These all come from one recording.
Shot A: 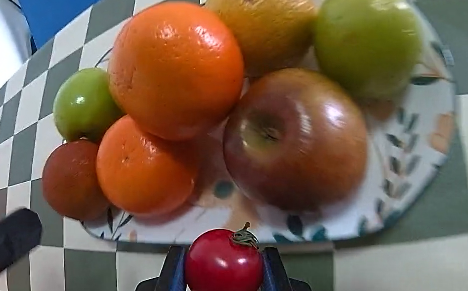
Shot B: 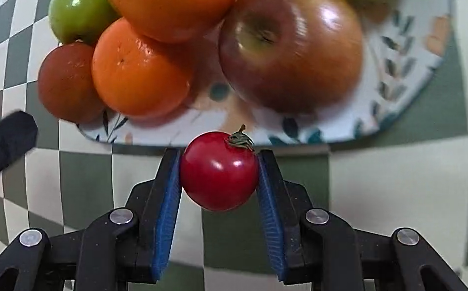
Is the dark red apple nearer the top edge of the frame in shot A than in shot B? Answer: no
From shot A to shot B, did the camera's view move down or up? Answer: down
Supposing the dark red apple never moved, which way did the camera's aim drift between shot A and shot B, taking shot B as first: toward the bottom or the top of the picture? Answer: the top
